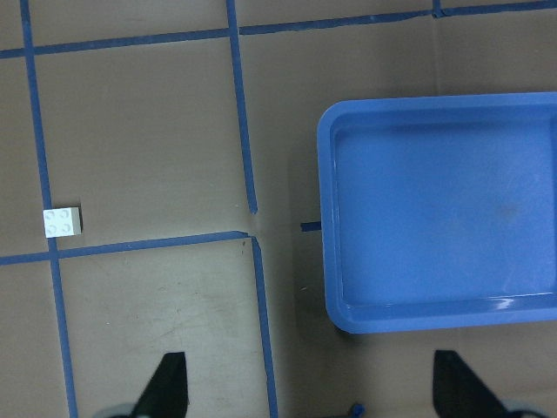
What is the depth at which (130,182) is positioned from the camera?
0.48 meters

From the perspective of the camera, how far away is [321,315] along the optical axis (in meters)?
0.49

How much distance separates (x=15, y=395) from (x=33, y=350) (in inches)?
2.36

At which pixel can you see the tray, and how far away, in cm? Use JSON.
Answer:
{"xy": [324, 218], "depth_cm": 45.6}

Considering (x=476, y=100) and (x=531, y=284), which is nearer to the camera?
(x=476, y=100)

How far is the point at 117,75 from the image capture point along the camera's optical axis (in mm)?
476

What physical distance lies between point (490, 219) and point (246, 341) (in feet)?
1.09

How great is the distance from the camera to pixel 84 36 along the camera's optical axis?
47.4 cm

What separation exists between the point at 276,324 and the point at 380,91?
0.31 meters

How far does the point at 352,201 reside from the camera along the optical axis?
0.49m

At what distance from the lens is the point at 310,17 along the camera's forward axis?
48.1cm

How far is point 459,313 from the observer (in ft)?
1.54

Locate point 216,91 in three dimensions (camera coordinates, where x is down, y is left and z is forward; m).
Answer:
(-0.140, 0.079, 0.480)

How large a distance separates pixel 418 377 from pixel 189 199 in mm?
356

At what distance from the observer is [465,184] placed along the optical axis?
0.49m

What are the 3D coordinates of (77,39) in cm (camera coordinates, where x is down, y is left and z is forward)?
(-19.9, 24.2, 47.3)

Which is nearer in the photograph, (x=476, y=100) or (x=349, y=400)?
(x=476, y=100)

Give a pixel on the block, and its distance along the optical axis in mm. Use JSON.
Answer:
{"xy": [63, 222], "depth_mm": 475}
